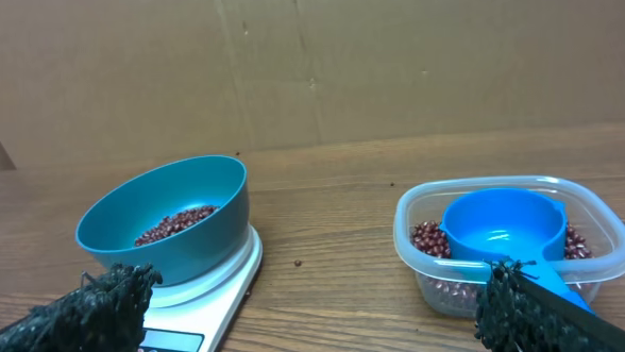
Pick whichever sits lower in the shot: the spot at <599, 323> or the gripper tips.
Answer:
the spot at <599, 323>
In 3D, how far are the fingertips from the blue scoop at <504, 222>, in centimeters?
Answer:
around 26.8 centimeters
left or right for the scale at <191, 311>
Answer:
left
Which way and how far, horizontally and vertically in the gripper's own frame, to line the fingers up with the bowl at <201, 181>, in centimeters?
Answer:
14.9 centimeters to the left and 13.0 centimeters down
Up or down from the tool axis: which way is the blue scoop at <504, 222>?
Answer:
down
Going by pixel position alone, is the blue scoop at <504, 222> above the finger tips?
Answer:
yes
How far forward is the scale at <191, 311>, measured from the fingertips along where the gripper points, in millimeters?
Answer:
around 152 millimeters
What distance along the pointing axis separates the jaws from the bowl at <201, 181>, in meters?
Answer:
around 0.303 meters
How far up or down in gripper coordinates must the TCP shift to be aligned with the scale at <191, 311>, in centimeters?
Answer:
18.1 centimeters down
